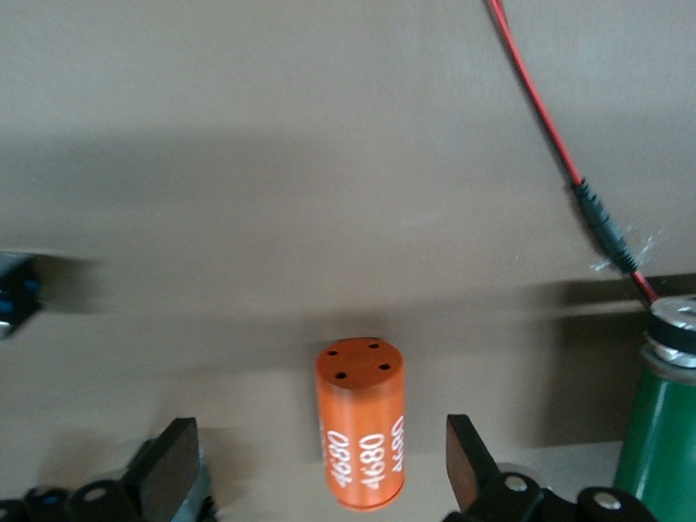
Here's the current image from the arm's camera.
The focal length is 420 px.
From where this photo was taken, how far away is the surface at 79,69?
0.176 metres.

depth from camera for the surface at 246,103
0.185 metres.

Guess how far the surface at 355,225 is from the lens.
0.209 metres.

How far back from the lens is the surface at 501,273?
0.223 metres.

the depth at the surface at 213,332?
0.225 metres.

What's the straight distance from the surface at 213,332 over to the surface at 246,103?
0.117 metres.

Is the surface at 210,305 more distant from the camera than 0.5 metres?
Nope.

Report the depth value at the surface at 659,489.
0.195 metres.

